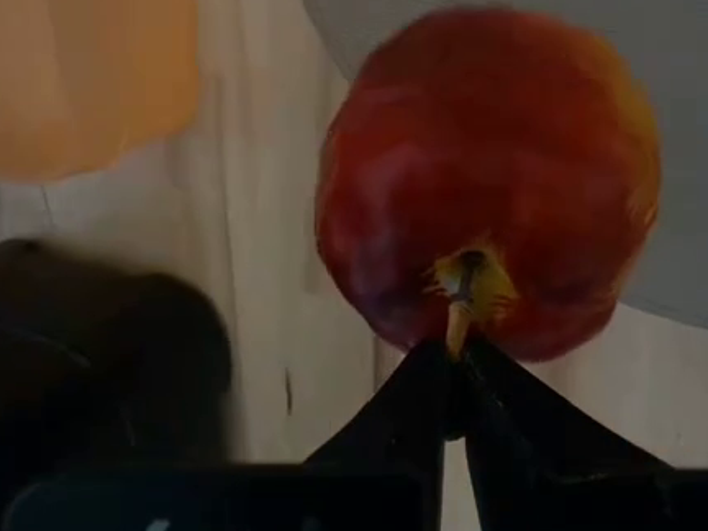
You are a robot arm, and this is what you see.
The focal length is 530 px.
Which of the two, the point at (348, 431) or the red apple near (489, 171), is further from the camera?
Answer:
The red apple near (489, 171)
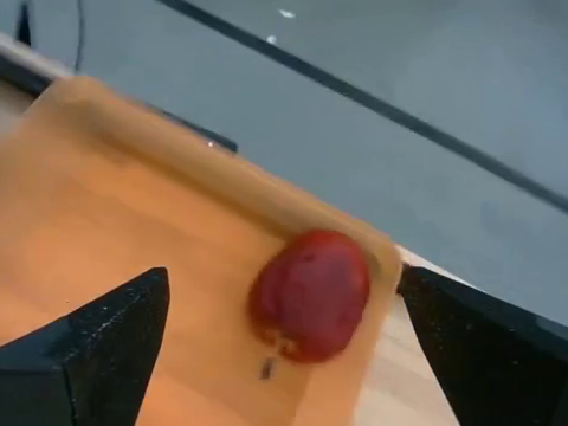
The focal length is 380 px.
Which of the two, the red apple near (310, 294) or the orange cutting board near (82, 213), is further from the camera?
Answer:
The orange cutting board
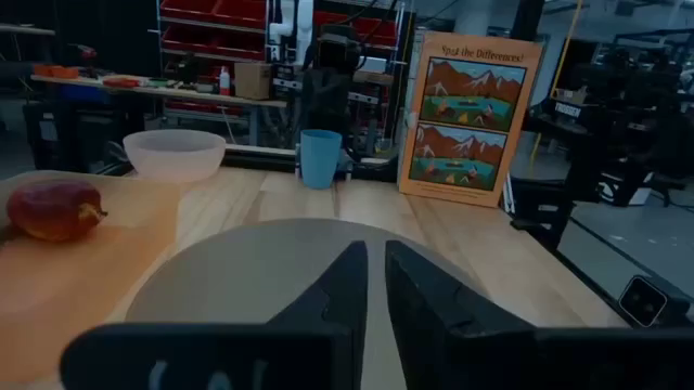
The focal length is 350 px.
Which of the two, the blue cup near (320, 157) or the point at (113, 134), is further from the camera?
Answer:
The point at (113, 134)
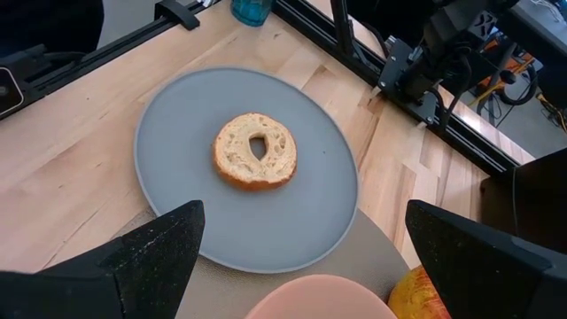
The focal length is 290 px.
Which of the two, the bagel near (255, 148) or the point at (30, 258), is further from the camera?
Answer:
The bagel near (255, 148)
